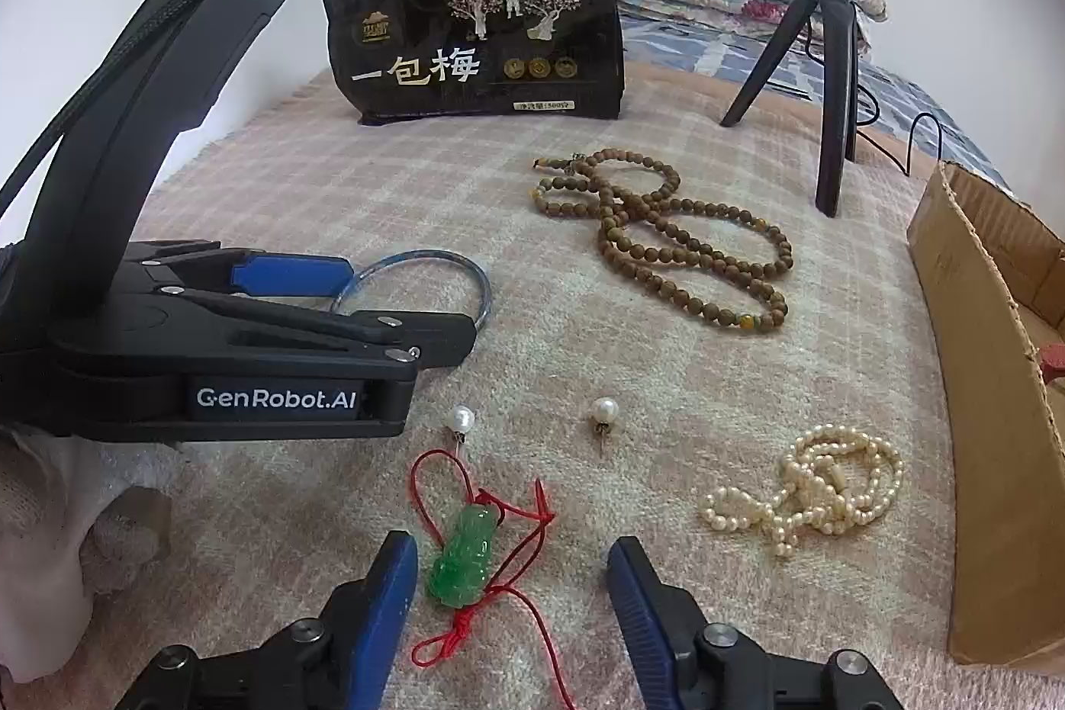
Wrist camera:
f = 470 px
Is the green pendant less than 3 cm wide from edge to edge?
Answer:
Yep
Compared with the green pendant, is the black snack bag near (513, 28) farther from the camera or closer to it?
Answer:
Farther
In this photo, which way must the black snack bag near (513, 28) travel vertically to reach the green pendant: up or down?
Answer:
Down
